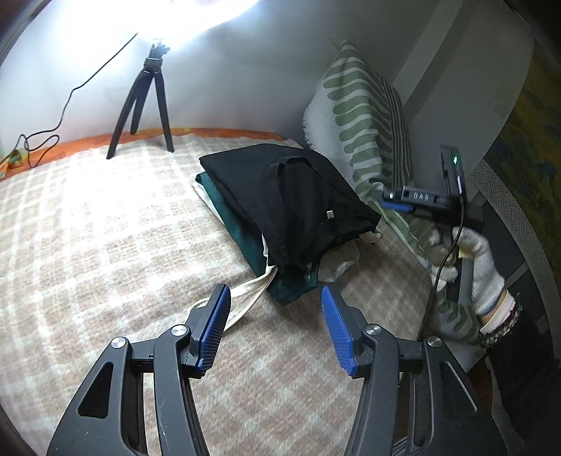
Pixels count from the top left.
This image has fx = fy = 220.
Question: From where this photo was taken, how far away is the surface at (291, 195) (inches)?
Answer: 9.5 inches.

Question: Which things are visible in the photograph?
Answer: A black tripod, a dark fabric item, cream straps, a patterned pillow, a checked bed covering and a gloved hand holding a device are visible.

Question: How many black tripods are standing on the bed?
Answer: One

Question: How much greater is the camera distance to the green-patterned pillow at (365, 116) than to the cream strap at (245, 298) (inches)?
Answer: 13.3 inches behind.

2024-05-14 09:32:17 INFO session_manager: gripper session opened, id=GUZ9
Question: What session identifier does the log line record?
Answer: The log line records the session identifier GUZ9.

Question: how far away is the checked blanket at (105, 246) from the camera in this shot
(Unit: inches)
Answer: 7.1 inches from the camera.

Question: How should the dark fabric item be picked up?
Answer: Pinch a loose fold and lift gently.

